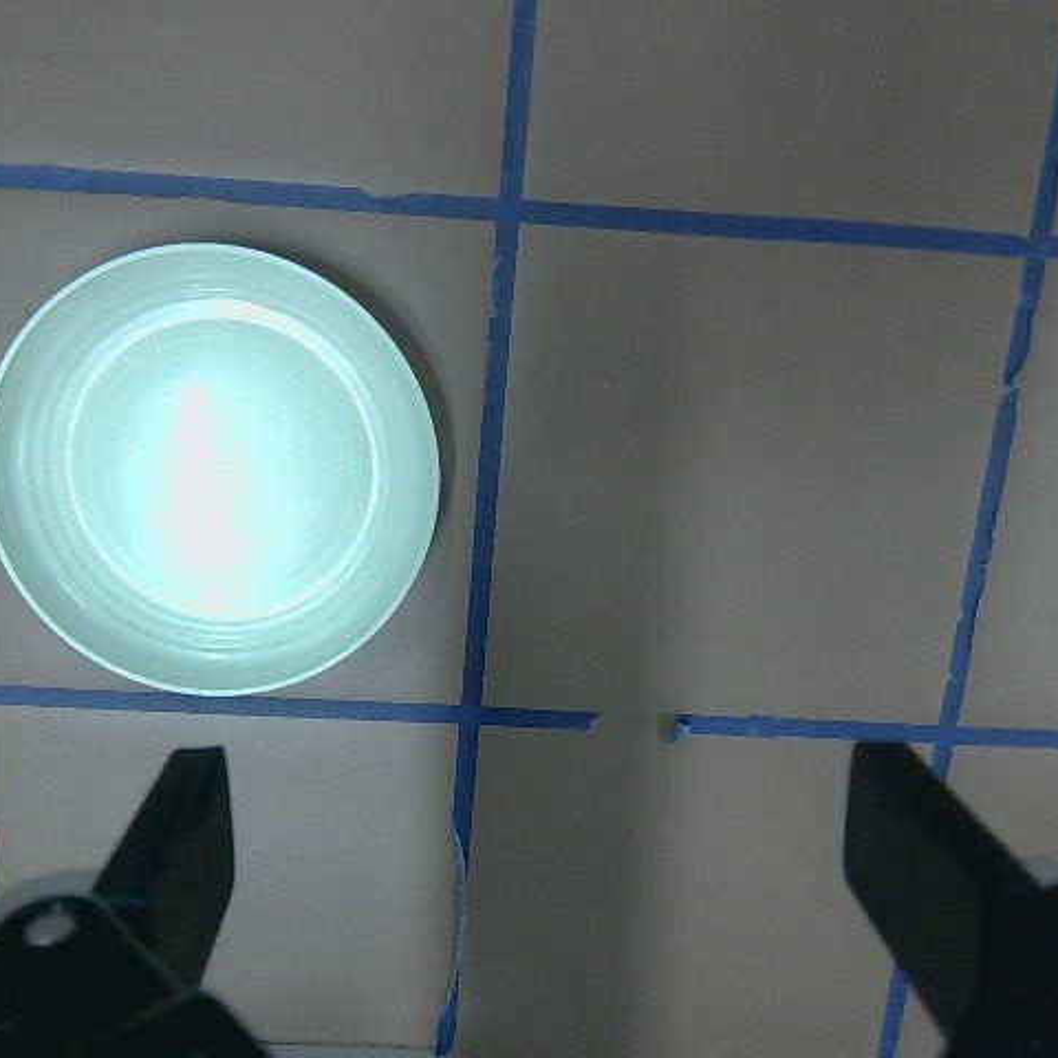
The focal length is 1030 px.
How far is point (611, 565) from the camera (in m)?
0.488
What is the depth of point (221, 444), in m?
0.460
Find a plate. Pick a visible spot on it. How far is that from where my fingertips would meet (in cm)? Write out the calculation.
Where the fingertips would meet: pixel (536, 775), depth ≈ 15.9 cm
Plate: pixel (212, 461), depth ≈ 46.2 cm
Ahead = object depth - fingertip depth = 46.2 - 15.9 = 30.3 cm
Right of the fingertips ≈ -12.3 cm
Down from the fingertips ≈ -6.7 cm
Total distance = √(ahead² + right² + down²) = √(30.3² + (-12.3)² + (-6.7)²) = 33.4 cm
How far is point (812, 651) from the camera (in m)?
0.502
